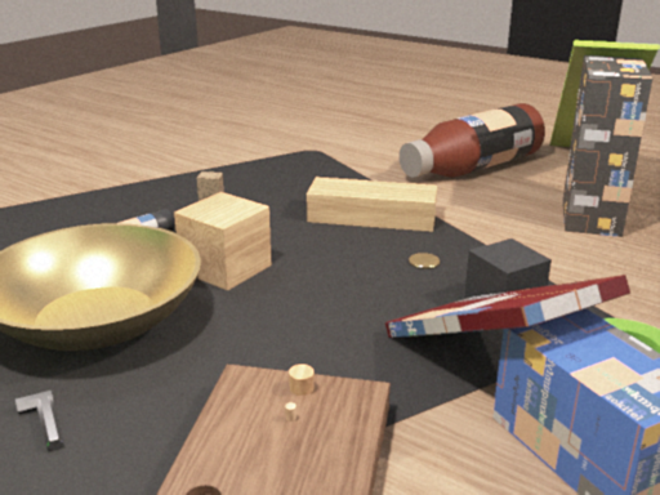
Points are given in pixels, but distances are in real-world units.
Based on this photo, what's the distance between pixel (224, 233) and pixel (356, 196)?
5.3 inches
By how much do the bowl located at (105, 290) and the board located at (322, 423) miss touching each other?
2.0 inches
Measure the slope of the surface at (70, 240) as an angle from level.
63°
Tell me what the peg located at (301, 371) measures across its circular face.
0.5 inches
